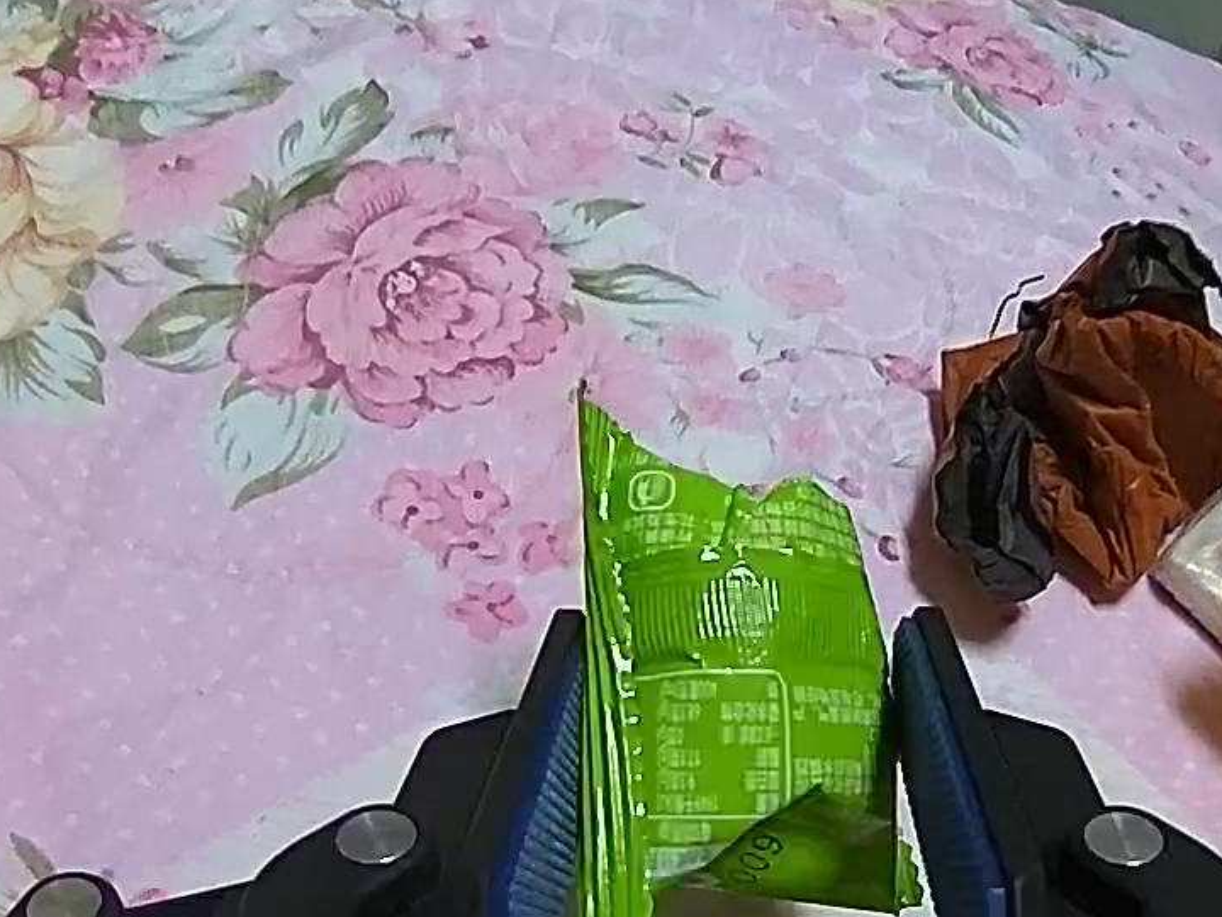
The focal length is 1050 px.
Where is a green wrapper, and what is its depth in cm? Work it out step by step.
Position in the image: (728, 678)
Edge pixels: (591, 667), (883, 667)
Apparent size = 883 - 591 = 292 px
True size ≈ 3.1 cm
Distance from the camera = focal length × true size / apparent size = 1050 × 3.1 / 292 = 11.1 cm
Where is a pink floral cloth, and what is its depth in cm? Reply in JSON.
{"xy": [94, 586], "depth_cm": 15.2}
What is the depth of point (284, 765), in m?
0.142
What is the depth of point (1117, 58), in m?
0.452
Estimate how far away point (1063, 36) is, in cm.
44.6
